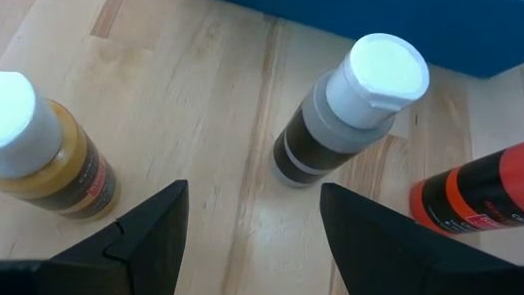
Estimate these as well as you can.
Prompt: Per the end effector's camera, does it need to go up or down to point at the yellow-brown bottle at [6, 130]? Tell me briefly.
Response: Direction: up.

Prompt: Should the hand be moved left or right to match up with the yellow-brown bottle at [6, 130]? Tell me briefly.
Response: That's left.

